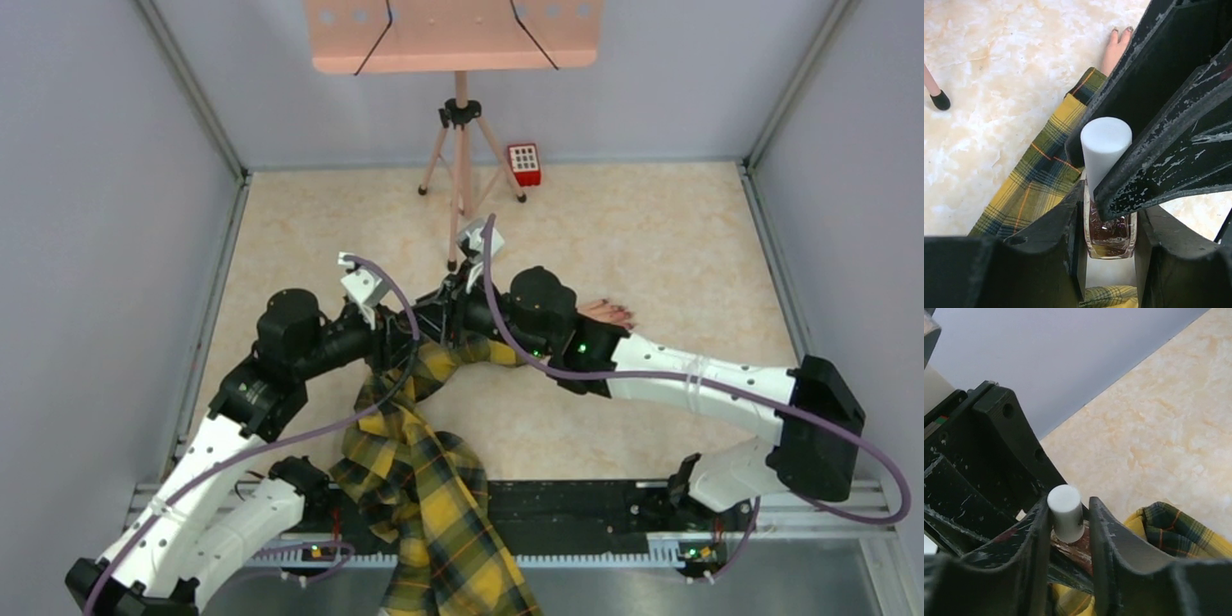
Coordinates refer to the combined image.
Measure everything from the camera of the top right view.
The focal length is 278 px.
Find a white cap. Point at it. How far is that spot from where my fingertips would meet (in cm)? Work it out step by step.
Where the fingertips would meet: pixel (1110, 190), depth ≈ 14.9 cm
White cap: pixel (1105, 144), depth ≈ 8.1 cm
Ahead = object depth - fingertip depth = 8.1 - 14.9 = -6.8 cm
Right of the fingertips ≈ -0.1 cm
Down from the fingertips ≈ -2.2 cm
Total distance = √(ahead² + right² + down²) = √((-6.8)² + (-0.1)² + (-2.2)²) = 7.1 cm
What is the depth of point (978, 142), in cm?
38.5
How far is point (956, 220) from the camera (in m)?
0.34
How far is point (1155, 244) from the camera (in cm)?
7.1
